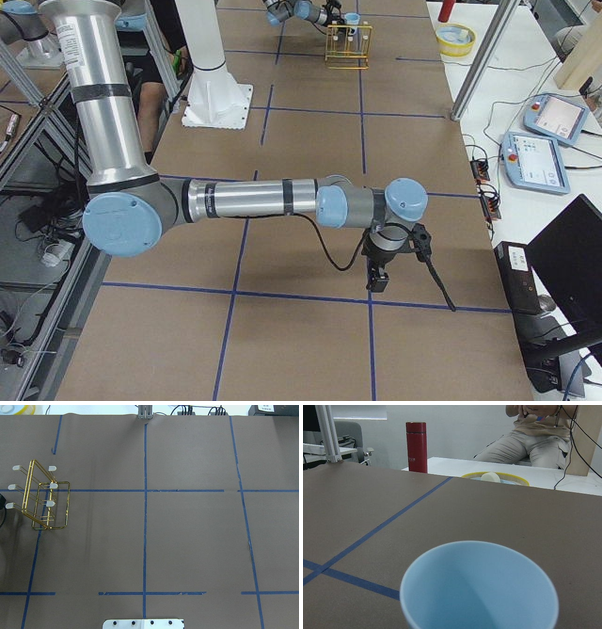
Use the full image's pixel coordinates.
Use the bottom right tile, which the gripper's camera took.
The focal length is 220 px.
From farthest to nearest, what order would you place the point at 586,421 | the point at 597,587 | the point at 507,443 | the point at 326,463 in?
the point at 507,443
the point at 586,421
the point at 326,463
the point at 597,587

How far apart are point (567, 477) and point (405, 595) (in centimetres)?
102.4

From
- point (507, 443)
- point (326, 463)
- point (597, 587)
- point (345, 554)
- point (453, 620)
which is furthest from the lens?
point (507, 443)

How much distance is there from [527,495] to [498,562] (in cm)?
35.0

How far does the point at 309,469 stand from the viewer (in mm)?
619

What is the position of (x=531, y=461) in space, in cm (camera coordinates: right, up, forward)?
(48.1, 34.4, 132.6)

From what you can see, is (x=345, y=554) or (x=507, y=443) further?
(x=507, y=443)

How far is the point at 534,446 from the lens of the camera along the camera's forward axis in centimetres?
135.4

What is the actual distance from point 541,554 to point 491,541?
0.216 feet

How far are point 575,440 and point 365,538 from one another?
0.988 metres

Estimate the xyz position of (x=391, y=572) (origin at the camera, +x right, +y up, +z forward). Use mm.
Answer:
(-69, -61, 245)

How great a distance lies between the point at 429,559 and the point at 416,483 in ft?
1.364

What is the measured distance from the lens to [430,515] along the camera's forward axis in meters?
0.373

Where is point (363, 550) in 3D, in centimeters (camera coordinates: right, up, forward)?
(-11.6, -4.2, 28.2)

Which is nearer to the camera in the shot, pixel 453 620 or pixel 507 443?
pixel 453 620

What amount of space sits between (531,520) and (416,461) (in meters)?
0.471

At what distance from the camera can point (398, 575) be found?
240 mm

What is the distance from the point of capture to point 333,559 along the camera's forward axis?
0.862 feet

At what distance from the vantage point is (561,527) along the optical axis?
0.340 m

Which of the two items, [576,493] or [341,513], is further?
[576,493]

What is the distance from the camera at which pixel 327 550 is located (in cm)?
28.1

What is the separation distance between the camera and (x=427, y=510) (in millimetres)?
393

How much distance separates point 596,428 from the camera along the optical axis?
89.7 cm
